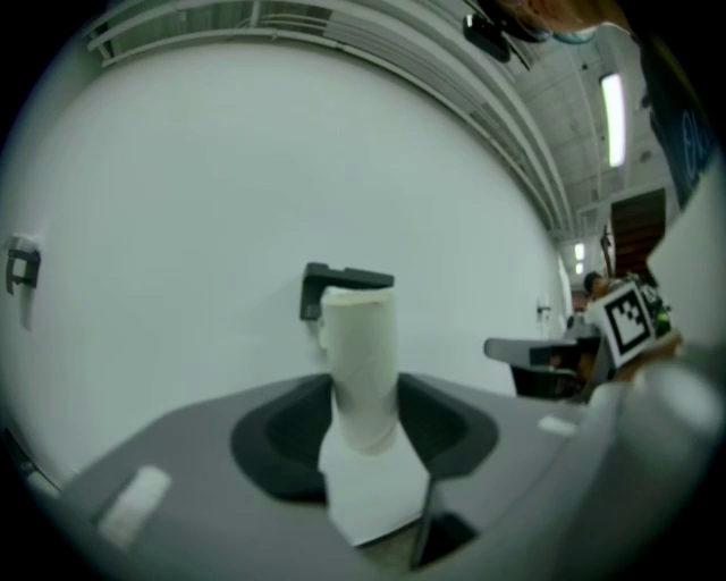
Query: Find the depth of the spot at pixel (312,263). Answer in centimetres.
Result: around 27 centimetres
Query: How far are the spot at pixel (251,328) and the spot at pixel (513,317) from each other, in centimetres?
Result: around 116 centimetres
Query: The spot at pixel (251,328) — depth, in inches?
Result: around 11 inches
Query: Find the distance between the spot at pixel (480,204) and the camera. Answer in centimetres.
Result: around 76 centimetres
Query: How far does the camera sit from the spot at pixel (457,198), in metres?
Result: around 0.65 metres
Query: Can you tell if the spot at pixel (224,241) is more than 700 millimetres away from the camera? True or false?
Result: false
